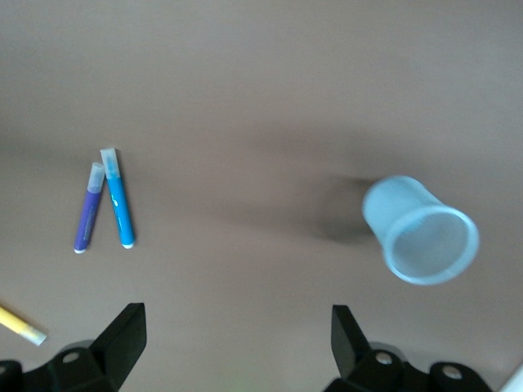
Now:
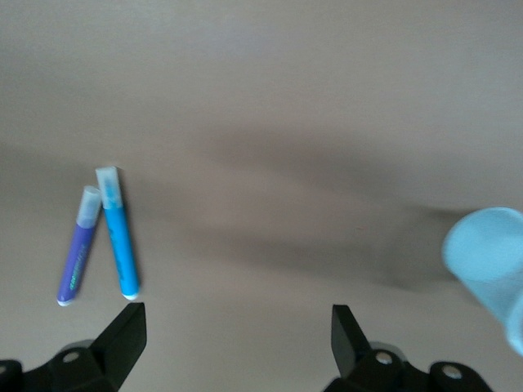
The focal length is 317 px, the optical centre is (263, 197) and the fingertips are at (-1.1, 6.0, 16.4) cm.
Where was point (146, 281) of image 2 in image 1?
[140, 235]
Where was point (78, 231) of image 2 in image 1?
[89, 196]
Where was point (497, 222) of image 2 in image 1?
[400, 188]
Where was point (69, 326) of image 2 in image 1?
[82, 268]
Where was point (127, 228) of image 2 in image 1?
[124, 193]
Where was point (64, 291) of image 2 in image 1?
[79, 242]
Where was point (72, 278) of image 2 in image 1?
[84, 232]
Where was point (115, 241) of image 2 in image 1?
[115, 203]
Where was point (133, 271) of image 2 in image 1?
[129, 227]
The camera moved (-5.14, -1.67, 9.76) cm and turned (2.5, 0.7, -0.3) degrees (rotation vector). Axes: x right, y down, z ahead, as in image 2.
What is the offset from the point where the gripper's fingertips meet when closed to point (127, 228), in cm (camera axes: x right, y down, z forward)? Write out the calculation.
Match in image 1: (124, 193)
Lens distortion: small
Without the rotation = (124, 193) rotated by (-2.5, -0.7, 0.3) degrees = (119, 206)
Parallax in y = 206 - 228 = -22 px
Pixels from centre = 206 - 197 = 9 px
Depth = (focal length * move down - pixels from centre * move ahead) / parallax = (317 * (-1.67) - 9 * 9.76) / (-22) = (-529.39 - 87.84) / (-22) = -617.23 / (-22) = 28.1 cm
Right of the camera = (x - centre x) * depth / focal length = (127 - 263) * 28.1 / 317 = -12.1 cm
Down from the camera = (y - centre y) * depth / focal length = (228 - 197) * 28.1 / 317 = 2.7 cm
From the fingertips = (right, down, depth) - fingertips = (-12.1, 2.7, 28.1) - (-1.1, 6.0, 16.4) = (-11.0, -3.3, 11.7) cm
Between the fingers? no
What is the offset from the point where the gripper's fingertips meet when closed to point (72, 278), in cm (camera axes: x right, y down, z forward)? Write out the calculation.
Match in image 1: (84, 232)
Lens distortion: small
Without the rotation = (84, 232) rotated by (-2.5, -0.7, 0.3) degrees = (78, 245)
Parallax in y = 245 - 278 = -33 px
Pixels from centre = 245 - 197 = 48 px
Depth = (focal length * move down - pixels from centre * move ahead) / parallax = (317 * (-1.67) - 48 * 9.76) / (-33) = (-529.39 - 468.48) / (-33) = -997.87 / (-33) = 30.2 cm
Right of the camera ~ -18.4 cm
Down from the camera ~ 7.9 cm
From the fingertips = (right, down, depth) - fingertips = (-18.4, 7.9, 30.2) - (-1.1, 6.0, 16.4) = (-17.3, 1.9, 13.8) cm
Between the fingers? no
